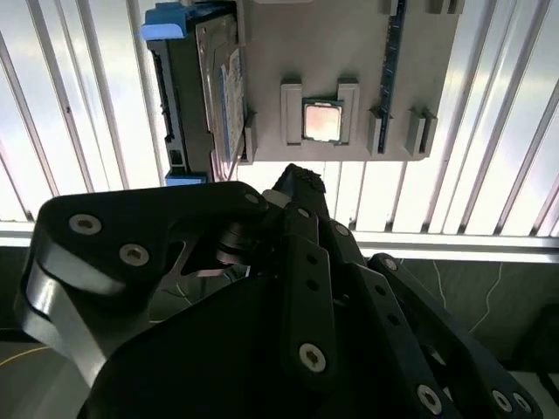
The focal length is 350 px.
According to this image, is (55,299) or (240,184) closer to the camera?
(55,299)

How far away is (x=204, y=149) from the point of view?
0.169m

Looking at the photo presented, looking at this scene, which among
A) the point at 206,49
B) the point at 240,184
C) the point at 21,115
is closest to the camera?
the point at 240,184

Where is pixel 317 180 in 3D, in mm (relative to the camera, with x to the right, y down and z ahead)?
(18, -13, 159)

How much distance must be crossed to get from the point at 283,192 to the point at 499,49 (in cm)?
25.7

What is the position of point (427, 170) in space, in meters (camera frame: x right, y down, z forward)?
(0.148, -0.037, 0.342)

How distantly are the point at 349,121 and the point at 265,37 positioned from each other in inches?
3.85

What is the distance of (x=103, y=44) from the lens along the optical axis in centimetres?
28.8

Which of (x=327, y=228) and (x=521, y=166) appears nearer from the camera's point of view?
(x=327, y=228)

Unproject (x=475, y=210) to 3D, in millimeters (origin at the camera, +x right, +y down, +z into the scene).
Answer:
(209, 3, 364)

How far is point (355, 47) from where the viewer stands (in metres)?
0.275

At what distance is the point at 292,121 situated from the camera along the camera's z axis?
30.2 cm

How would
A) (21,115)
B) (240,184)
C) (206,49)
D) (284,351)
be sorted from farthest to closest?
1. (21,115)
2. (206,49)
3. (240,184)
4. (284,351)

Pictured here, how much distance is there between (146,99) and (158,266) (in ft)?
0.921

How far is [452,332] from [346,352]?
0.037m

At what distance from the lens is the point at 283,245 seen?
3.85 inches

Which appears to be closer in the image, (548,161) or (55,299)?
(55,299)

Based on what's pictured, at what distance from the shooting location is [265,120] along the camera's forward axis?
0.308 m

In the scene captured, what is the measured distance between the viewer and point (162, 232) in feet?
0.268

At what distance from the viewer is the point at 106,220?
0.250ft

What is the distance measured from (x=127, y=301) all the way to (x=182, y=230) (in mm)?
27

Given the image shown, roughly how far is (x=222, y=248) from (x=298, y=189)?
47 millimetres

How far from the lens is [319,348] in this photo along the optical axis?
0.221ft
